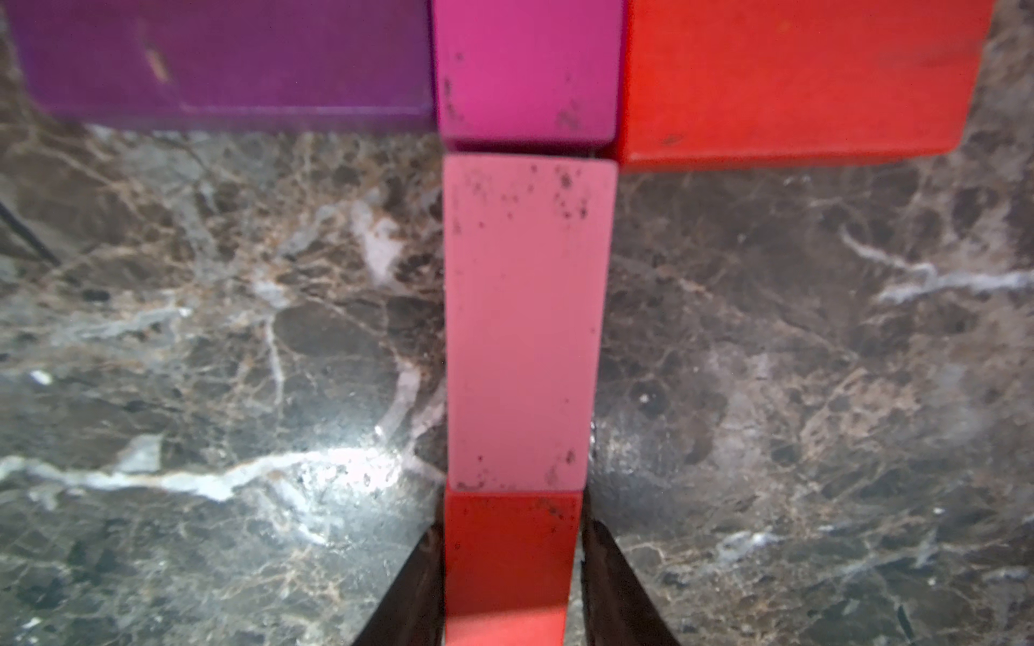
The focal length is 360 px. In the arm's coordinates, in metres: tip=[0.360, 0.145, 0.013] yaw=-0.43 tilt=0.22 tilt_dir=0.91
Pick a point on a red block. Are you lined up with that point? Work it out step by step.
Red block: at (795, 79)
Where the gripper would land: (514, 538)
Gap right in the image ≈ 0.044 m
Gap up in the image ≈ 0.095 m
Image right, in the arm's axes = (cos(yaw), sin(yaw)) = (cos(-0.43), sin(-0.43)) = (0.909, -0.417)
Image up, in the arm's axes = (-sin(yaw), cos(yaw)) = (0.417, 0.909)
Move = gap right * image right + gap up * image up = 0.044 * (0.909, -0.417) + 0.095 * (0.417, 0.909) = (0.080, 0.068) m
New position = tip + move = (0.360, 0.145) + (0.080, 0.068) = (0.440, 0.213) m
Length of the move = sqrt(0.080^2 + 0.068^2) = 0.105 m
Lined up (within 0.02 m)? 0.105 >= 0.02, so no
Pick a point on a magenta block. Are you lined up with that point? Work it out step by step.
Magenta block: at (526, 74)
Where the gripper would land: (514, 538)
Gap right in the image ≈ 0.001 m
Gap up in the image ≈ 0.095 m
Image right, in the arm's axes = (cos(yaw), sin(yaw)) = (cos(-0.43), sin(-0.43)) = (0.909, -0.417)
Image up, in the arm's axes = (-sin(yaw), cos(yaw)) = (0.417, 0.909)
Move = gap right * image right + gap up * image up = 0.001 * (0.909, -0.417) + 0.095 * (0.417, 0.909) = (0.041, 0.086) m
New position = tip + move = (0.360, 0.145) + (0.041, 0.086) = (0.401, 0.231) m
Length of the move = sqrt(0.041^2 + 0.086^2) = 0.095 m
Lined up (within 0.02 m)? 0.095 >= 0.02, so no
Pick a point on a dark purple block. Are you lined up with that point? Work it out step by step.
Dark purple block: at (224, 60)
Where the gripper would land: (514, 538)
Gap right in the image ≈ -0.045 m
Gap up in the image ≈ 0.095 m
Image right, in the arm's axes = (cos(yaw), sin(yaw)) = (cos(-0.43), sin(-0.43)) = (0.909, -0.417)
Image up, in the arm's axes = (-sin(yaw), cos(yaw)) = (0.417, 0.909)
Move = gap right * image right + gap up * image up = -0.045 * (0.909, -0.417) + 0.095 * (0.417, 0.909) = (-0.001, 0.105) m
New position = tip + move = (0.360, 0.145) + (-0.001, 0.105) = (0.359, 0.250) m
Length of the move = sqrt((-0.001)^2 + 0.105^2) = 0.105 m
Lined up (within 0.02 m)? 0.105 >= 0.02, so no
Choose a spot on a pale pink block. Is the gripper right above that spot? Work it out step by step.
Pale pink block: at (526, 324)
Where the gripper would land: (514, 538)
Gap right in the image ≈ 0.001 m
Gap up in the image ≈ 0.058 m
Image right, in the arm's axes = (cos(yaw), sin(yaw)) = (cos(-0.43), sin(-0.43)) = (0.909, -0.417)
Image up, in the arm's axes = (-sin(yaw), cos(yaw)) = (0.417, 0.909)
Move = gap right * image right + gap up * image up = 0.001 * (0.909, -0.417) + 0.058 * (0.417, 0.909) = (0.025, 0.052) m
New position = tip + move = (0.360, 0.145) + (0.025, 0.052) = (0.385, 0.197) m
Length of the move = sqrt(0.025^2 + 0.052^2) = 0.058 m
Lined up (within 0.02 m)? 0.058 >= 0.02, so no
